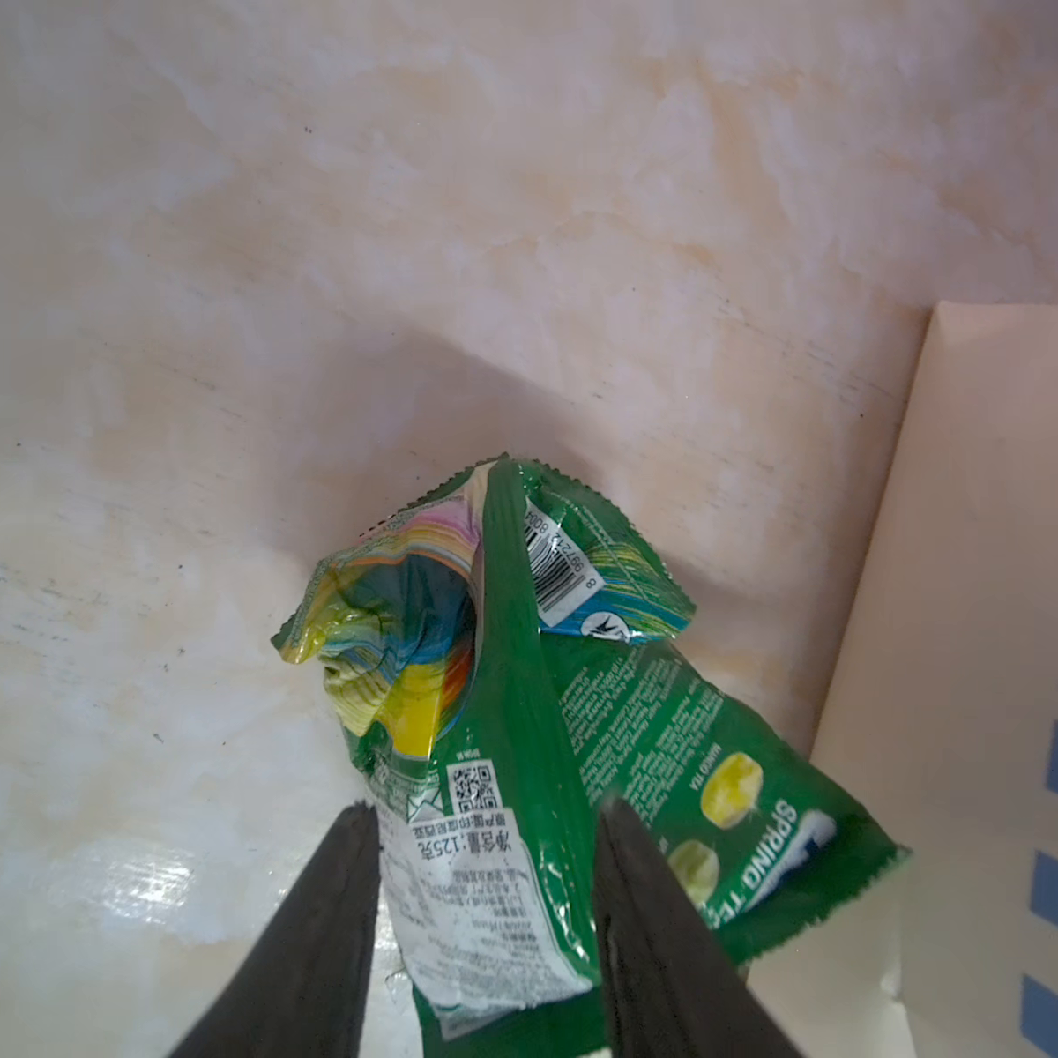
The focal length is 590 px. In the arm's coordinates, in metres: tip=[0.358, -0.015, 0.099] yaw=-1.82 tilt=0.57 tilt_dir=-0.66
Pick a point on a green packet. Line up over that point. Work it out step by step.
Green packet: pixel (540, 733)
Where the gripper would land: (443, 774)
Gap right in the image ≈ 0.017 m
Gap up in the image ≈ 0.010 m
Image right, in the arm's axes = (cos(yaw), sin(yaw)) = (cos(-1.82), sin(-1.82)) = (-0.247, -0.969)
Image up, in the arm's axes = (-sin(yaw), cos(yaw)) = (0.969, -0.247)
Move = gap right × image right + gap up × image up = 0.017 × (-0.247, -0.969) + 0.010 × (0.969, -0.247) = (0.005, -0.019) m
Target = tip + move = (0.358, -0.015) + (0.005, -0.019) = (0.363, -0.034) m
Distance to move = √(0.005² + (-0.019)²) = 0.01965 m
Already lined up (within 0.02 m)? 0.01965 < 0.02, so yes
